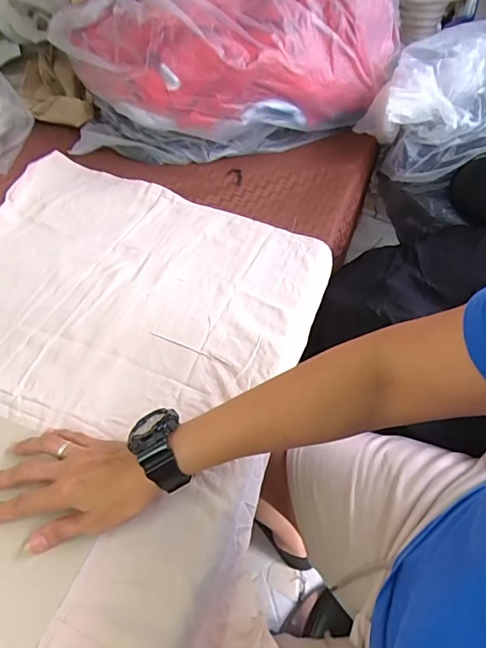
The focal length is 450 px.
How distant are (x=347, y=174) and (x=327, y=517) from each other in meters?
0.51

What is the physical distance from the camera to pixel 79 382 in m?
0.53

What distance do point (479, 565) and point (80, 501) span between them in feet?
1.03

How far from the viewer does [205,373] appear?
532 mm

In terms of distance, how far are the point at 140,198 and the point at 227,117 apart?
18.5cm

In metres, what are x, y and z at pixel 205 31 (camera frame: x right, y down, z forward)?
(-0.052, -0.406, 0.595)

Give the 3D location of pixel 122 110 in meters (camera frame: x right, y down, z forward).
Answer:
(-0.184, -0.327, 0.670)

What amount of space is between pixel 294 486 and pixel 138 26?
64.8 centimetres

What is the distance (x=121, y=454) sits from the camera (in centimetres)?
43.1

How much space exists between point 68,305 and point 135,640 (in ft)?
1.24

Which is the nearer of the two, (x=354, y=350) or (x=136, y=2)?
(x=354, y=350)

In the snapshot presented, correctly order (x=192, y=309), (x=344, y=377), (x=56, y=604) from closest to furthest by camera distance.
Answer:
(x=344, y=377) < (x=56, y=604) < (x=192, y=309)

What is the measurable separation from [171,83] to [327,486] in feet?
1.88

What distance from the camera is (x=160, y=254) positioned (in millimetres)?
643

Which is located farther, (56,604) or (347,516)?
(347,516)

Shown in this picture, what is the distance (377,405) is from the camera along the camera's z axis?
14.28 inches

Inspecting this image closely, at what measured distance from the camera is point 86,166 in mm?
731

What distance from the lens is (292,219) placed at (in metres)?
0.69

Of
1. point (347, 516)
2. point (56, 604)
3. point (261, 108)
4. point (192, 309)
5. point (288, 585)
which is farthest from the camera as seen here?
point (288, 585)

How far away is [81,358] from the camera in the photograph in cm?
55.1

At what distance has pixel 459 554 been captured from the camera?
288 millimetres

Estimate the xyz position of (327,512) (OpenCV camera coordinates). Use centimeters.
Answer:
(10.1, 22.2, 53.9)
